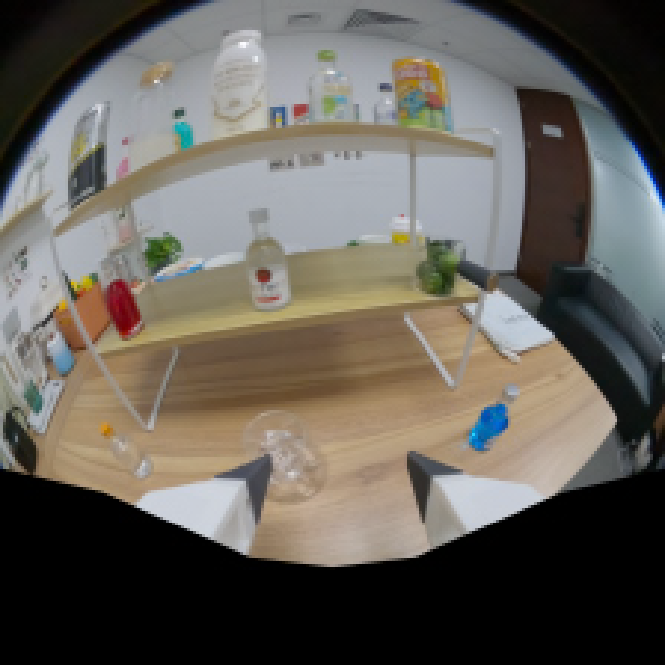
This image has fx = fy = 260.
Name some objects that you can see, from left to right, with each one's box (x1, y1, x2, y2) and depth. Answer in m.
1. wooden two-tier shelf: [53, 122, 496, 430]; 0.291 m
2. red bottle: [101, 255, 145, 341]; 0.222 m
3. clear glass bowl: [243, 410, 327, 502]; 0.222 m
4. clear liquor bottle: [246, 208, 291, 312]; 0.222 m
5. glass with green leaves: [416, 238, 463, 297]; 0.243 m
6. white notebook: [460, 291, 555, 353]; 0.458 m
7. blue liquid bottle: [469, 383, 520, 451]; 0.239 m

